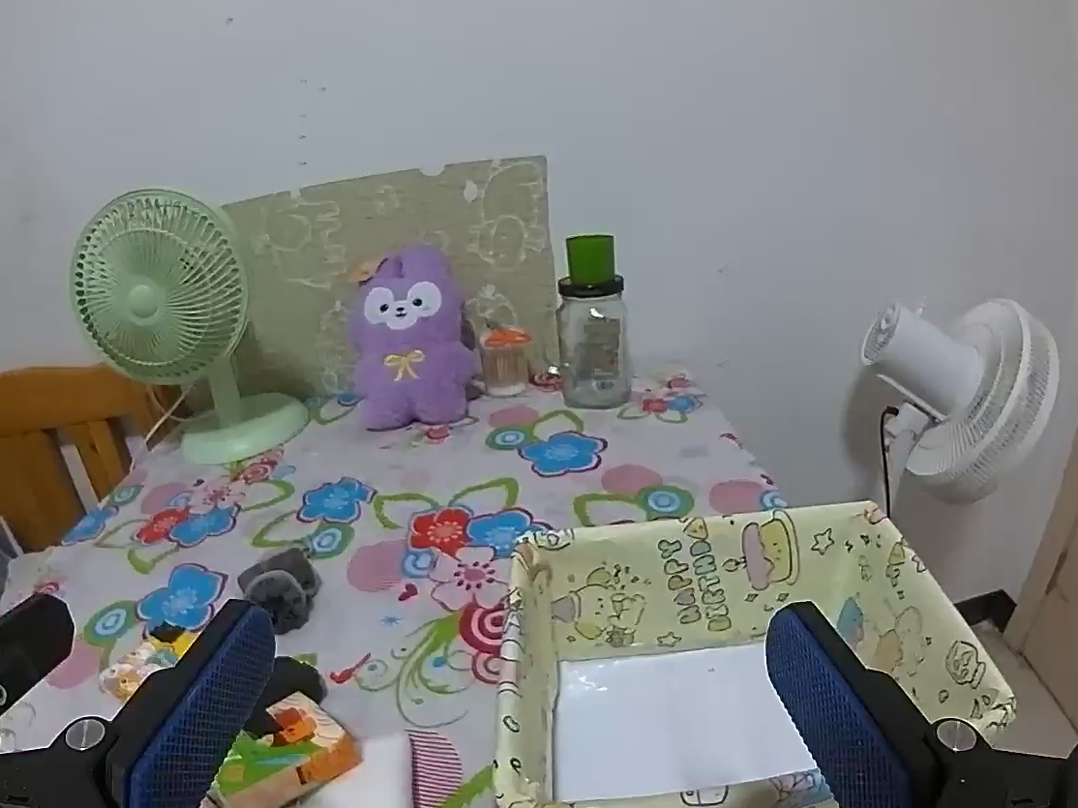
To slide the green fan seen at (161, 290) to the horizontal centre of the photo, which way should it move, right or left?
Right
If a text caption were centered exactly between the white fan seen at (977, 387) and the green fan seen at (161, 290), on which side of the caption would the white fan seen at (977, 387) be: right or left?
Right
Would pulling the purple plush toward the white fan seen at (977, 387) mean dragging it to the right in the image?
Yes
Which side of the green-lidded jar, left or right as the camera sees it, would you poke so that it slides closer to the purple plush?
Right
